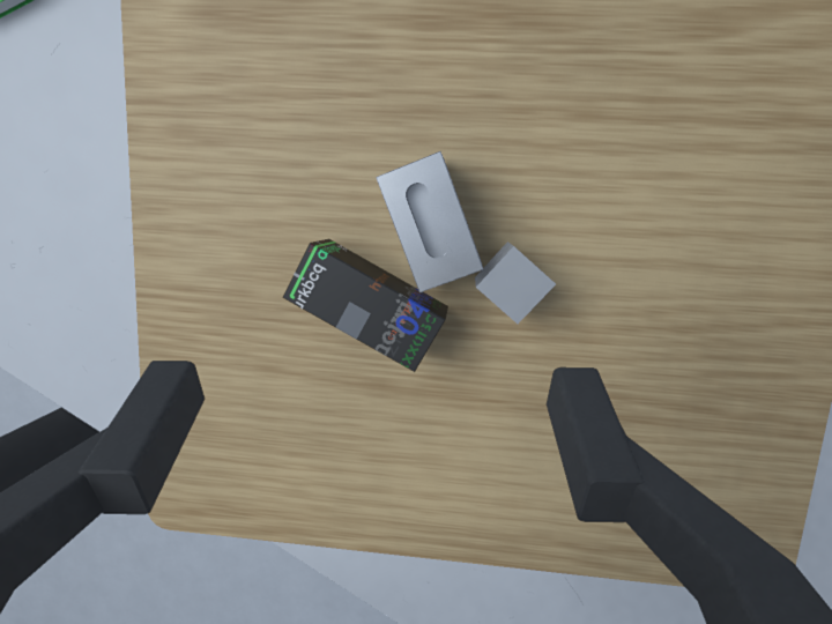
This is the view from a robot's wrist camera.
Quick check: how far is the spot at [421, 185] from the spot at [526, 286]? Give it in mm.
85

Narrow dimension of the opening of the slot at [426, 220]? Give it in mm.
13

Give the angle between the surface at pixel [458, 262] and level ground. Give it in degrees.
0

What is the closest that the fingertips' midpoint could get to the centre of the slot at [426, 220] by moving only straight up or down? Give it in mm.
38

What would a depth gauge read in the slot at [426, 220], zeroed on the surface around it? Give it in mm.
8

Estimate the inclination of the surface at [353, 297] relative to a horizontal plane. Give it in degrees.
0

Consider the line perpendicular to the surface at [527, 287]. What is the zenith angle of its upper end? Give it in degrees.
0

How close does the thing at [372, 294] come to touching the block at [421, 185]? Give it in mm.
8

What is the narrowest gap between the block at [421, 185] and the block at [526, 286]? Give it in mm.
5

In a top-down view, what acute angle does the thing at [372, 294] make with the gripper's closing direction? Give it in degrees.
28

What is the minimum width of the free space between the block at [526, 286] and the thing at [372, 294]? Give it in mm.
26

